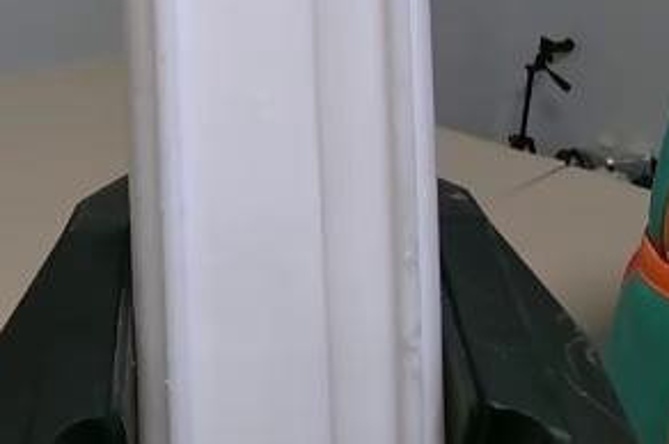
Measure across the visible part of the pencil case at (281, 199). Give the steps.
Physical span ≈ 2.8 cm
Opposite edges: (132, 204), (434, 194)
Span in the image = √((434 - 132)² + (204 - 194)²) = 302 px
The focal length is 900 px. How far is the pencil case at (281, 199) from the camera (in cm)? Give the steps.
Distance = focal length · physical span / span in the image = 900 · 2.8 / 302 = 8.3 cm
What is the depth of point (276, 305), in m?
0.08
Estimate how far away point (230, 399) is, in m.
0.08
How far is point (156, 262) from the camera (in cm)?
8.3
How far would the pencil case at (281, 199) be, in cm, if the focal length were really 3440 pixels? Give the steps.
Distance = focal length · physical span / span in the image = 3440 · 2.8 / 302 = 31.9 cm
